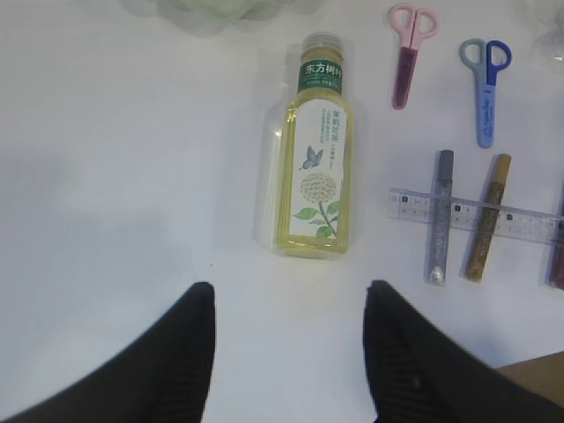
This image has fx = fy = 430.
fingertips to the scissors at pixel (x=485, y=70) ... 17in
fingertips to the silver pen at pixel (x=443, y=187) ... 13in
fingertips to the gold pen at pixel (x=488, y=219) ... 13in
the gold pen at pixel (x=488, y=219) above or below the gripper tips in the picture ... above
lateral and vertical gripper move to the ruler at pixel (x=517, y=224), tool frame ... 8in to the right, then 4in down
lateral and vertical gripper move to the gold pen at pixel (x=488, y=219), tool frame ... 7in to the right, then 4in down
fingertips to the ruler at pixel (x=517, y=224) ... 14in
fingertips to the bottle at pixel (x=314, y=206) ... 9in
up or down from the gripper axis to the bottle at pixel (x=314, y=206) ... down
